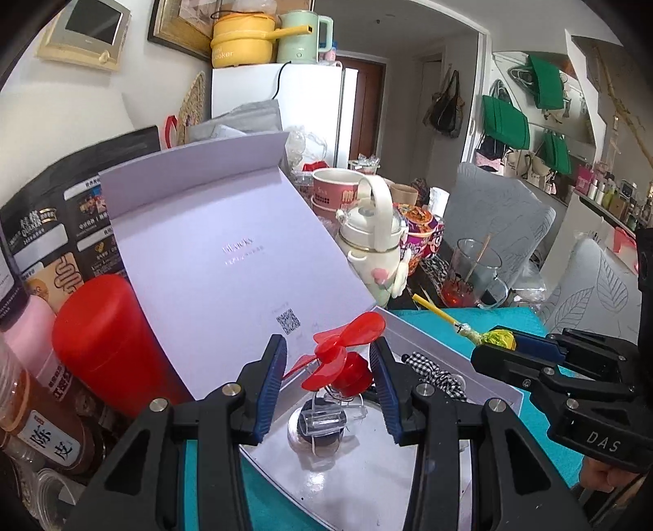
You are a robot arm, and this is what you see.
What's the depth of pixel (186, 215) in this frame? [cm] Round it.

The depth of pixel (186, 215) is 22 cm.

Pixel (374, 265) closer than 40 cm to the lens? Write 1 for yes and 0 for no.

1

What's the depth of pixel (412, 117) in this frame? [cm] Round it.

The distance between the lens and pixel (412, 117) is 241 cm.

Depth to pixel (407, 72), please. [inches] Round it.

Pixel (407, 72) has a depth from the camera of 88 in.

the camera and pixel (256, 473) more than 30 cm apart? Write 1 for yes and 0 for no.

0

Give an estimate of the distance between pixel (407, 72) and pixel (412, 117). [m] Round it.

The estimated distance from pixel (412, 117) to pixel (407, 72) is 0.69 m.

